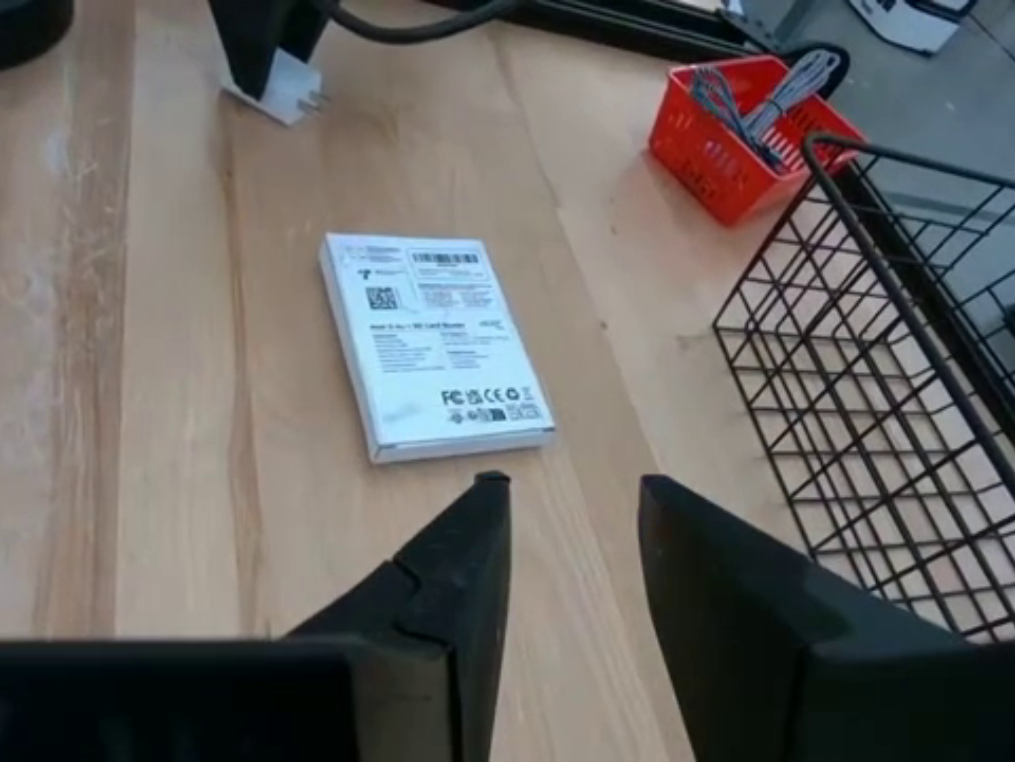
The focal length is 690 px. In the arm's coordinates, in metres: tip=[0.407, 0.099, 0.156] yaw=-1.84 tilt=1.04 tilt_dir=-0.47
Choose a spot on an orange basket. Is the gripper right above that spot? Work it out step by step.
Orange basket: at (722, 170)
Going straight down, the gripper lands at: (378, 713)
Offset right in the image ≈ 0.192 m
Offset up in the image ≈ 0.349 m
Image right, in the arm's axes = (cos(yaw), sin(yaw)) = (cos(-1.84), sin(-1.84)) = (-0.266, -0.964)
Image up, in the arm's axes = (-sin(yaw), cos(yaw)) = (0.964, -0.266)
Move = offset right × image right + offset up × image up = 0.192 × (-0.266, -0.964) + 0.349 × (0.964, -0.266) = (0.285, -0.278) m
Goal = tip + move = (0.407, 0.099) + (0.285, -0.278) = (0.692, -0.179) m
Distance to move = √(0.285² + (-0.278)²) = 0.398 m
Lined up (within 0.02 m)? 0.398 ≥ 0.02, so no
